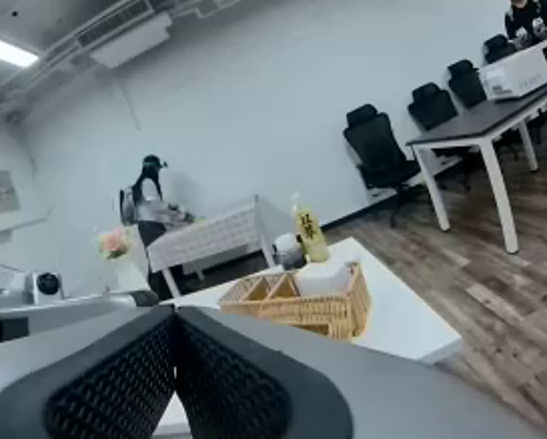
What depth does the camera see pixel (x=173, y=189) at (m)?
3.31 m

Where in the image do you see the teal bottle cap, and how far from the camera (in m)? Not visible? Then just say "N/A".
N/A

Give the pixel coordinates of the basket. Not visible? Then just say "N/A".
(x=299, y=305)

